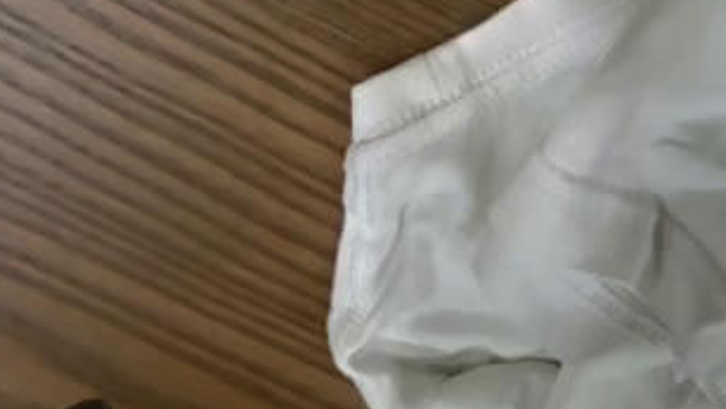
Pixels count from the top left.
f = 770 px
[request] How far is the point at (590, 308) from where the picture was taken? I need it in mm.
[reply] 215
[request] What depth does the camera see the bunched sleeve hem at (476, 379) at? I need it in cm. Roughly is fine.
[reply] 23
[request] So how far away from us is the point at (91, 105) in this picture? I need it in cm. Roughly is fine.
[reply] 19
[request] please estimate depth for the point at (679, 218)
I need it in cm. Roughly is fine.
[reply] 19
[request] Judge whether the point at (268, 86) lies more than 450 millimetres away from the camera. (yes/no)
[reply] no
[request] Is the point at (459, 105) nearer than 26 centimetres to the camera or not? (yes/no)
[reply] yes
